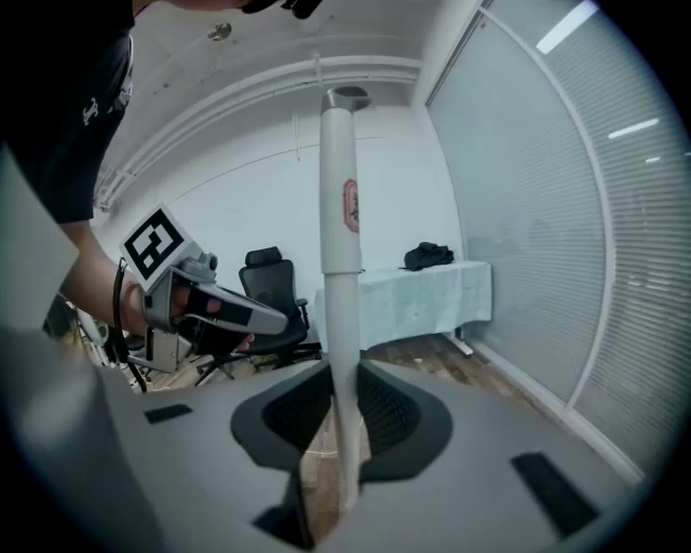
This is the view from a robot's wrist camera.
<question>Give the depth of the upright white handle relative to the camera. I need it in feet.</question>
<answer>0.3</answer>
